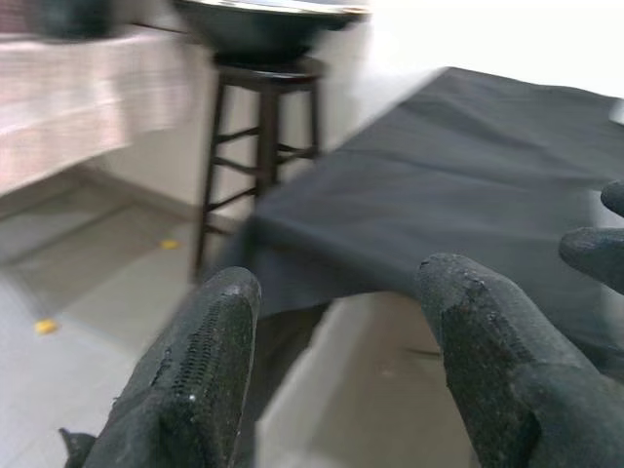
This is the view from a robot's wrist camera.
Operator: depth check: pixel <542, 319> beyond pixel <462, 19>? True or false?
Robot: false
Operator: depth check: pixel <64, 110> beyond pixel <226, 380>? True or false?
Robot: true
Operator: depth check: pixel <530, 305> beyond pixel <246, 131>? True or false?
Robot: false
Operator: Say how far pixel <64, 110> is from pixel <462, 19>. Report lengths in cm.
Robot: approximately 80.1 cm
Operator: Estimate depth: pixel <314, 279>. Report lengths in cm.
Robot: approximately 26.8 cm
